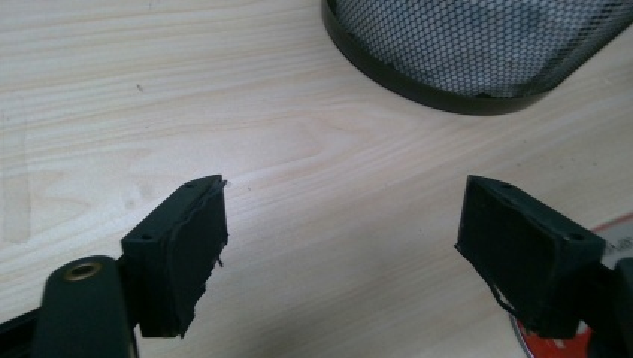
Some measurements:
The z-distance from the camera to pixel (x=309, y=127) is 7 inches.
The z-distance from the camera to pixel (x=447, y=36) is 7 inches.
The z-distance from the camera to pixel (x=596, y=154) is 8 inches.
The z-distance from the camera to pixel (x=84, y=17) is 8 inches.
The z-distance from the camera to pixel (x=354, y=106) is 8 inches.
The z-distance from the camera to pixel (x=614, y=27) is 6 inches.
